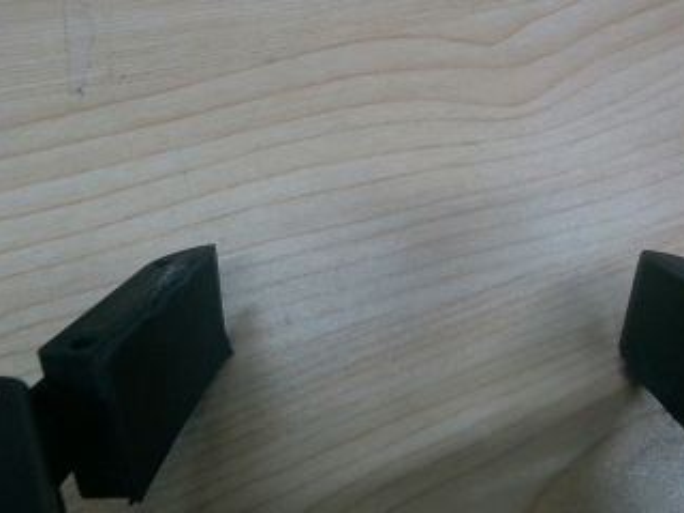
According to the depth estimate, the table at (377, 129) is 12.6 cm from the camera.
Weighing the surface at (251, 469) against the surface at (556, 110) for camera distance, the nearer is the surface at (251, 469).
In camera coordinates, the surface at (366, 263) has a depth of 10.8 cm.
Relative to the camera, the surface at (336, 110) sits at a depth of 13.0 cm.
